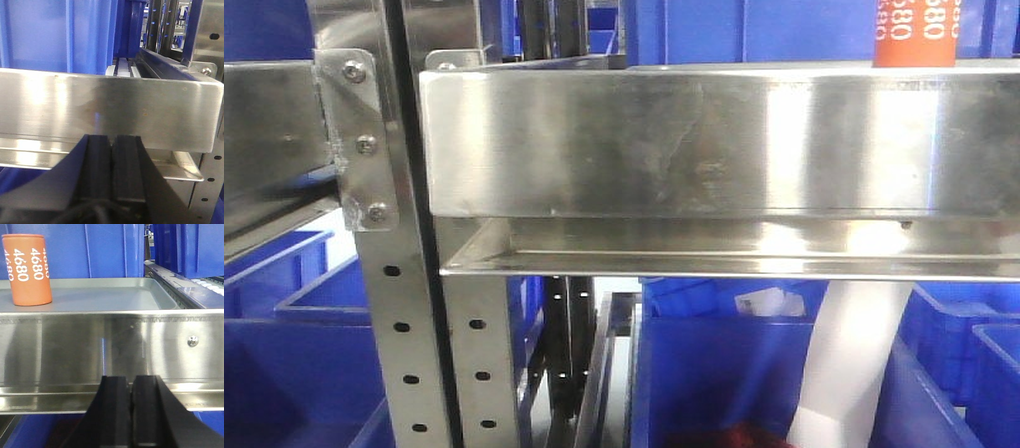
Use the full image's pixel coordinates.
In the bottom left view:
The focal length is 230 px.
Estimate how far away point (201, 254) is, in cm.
56.6
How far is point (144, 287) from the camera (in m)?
0.416
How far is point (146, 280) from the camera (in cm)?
42.3
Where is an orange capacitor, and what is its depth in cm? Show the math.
Pixel: (27, 270)
Endpoints: (22, 234), (31, 306)
Span in the image = √((31 − 22)² + (306 − 234)²) = 73 px
Real span ≈ 8.3 cm
Depth = focal length × real span / span in the image = 230 × 8.3 / 73 = 26.2 cm
